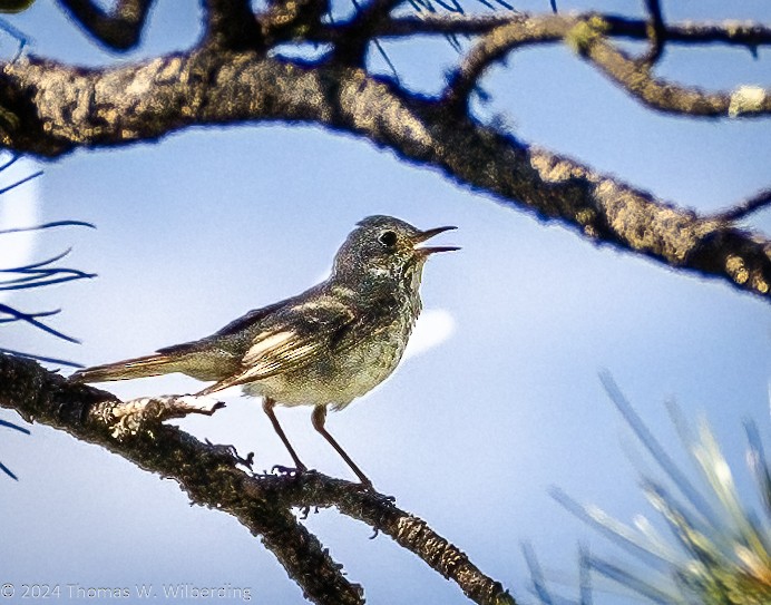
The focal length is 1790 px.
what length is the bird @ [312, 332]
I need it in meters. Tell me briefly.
The maximum extent of the bird @ [312, 332] is roughly 0.166 meters.
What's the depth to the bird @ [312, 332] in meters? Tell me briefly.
In this image, the depth of the bird @ [312, 332] is roughly 0.708 meters.
